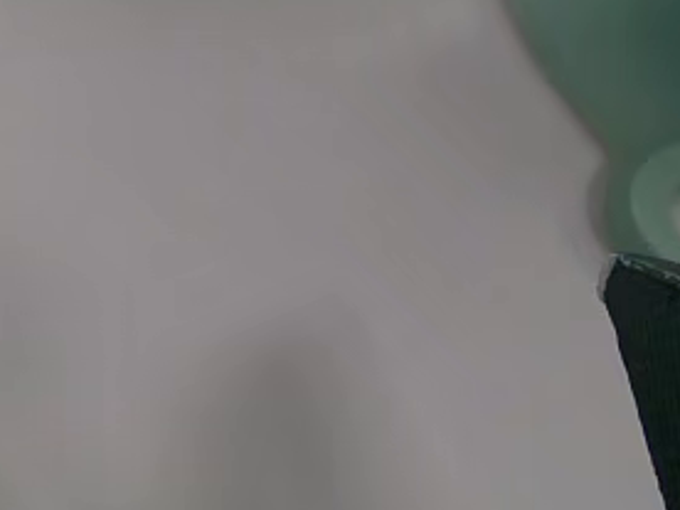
I'd like to know the distance between the spot at pixel 225,476 and the spot at pixel 319,390. Report lengths in cm.
Answer: 2.1
So how far away from us is the spot at pixel 595,227 in this picture? Report lengths in cm.
Answer: 18.0
Estimate the camera's range to the spot at pixel 119,489. Report lengths in cm.
Answer: 13.7
For this image, is the spot at pixel 676,225 less than 10 cm away from the camera? Return a boolean.
Answer: false
Depth of the spot at pixel 225,476 from the viewer? Report lengths in cm.
Answer: 14.2
Estimate how far from the lens the spot at pixel 328,351 is. Report lengths in cm.
Answer: 15.8
what depth is the spot at pixel 319,390 at
Report lengths in cm.
Answer: 15.3
